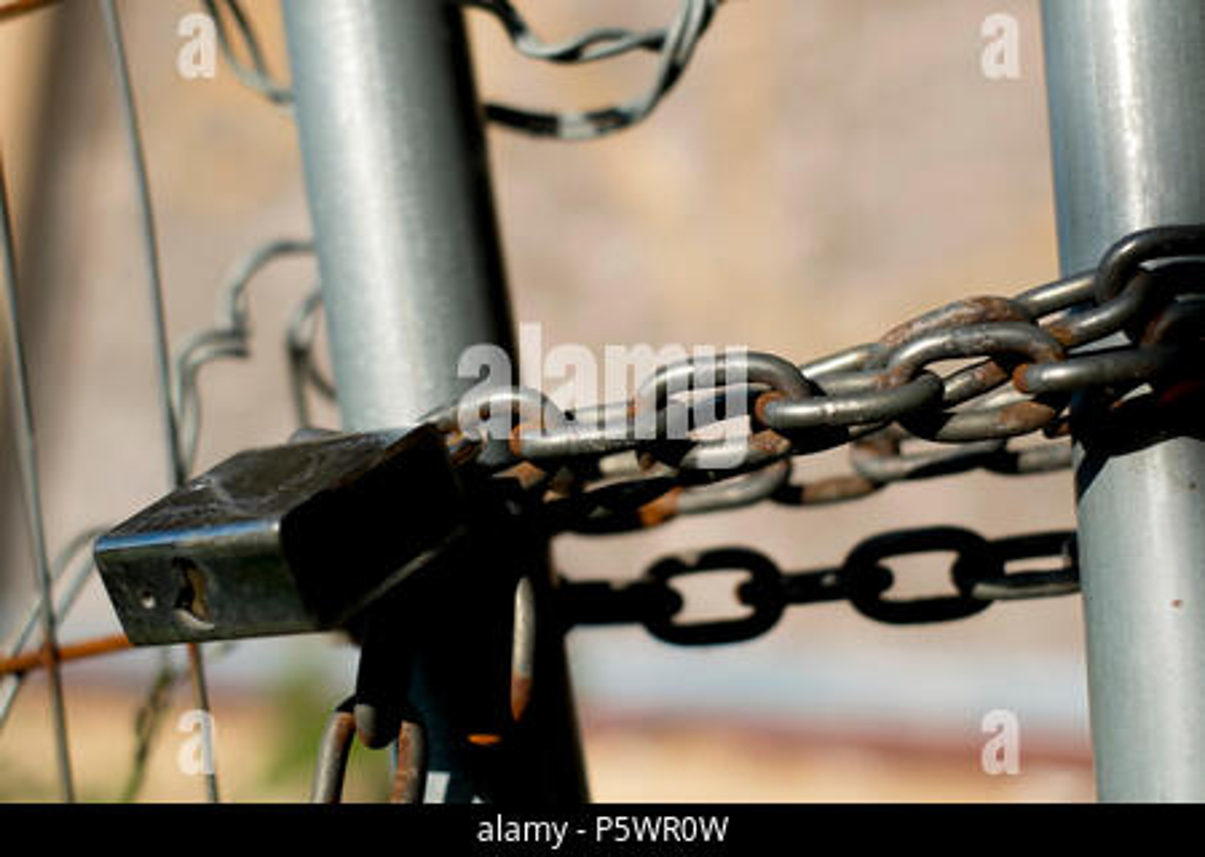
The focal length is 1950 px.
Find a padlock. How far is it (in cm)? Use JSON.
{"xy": [285, 539], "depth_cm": 35.5}
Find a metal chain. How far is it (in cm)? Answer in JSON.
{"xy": [831, 582], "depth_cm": 44.9}
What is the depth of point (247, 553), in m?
0.357
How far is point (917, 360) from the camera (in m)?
0.369
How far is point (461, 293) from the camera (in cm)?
41.6
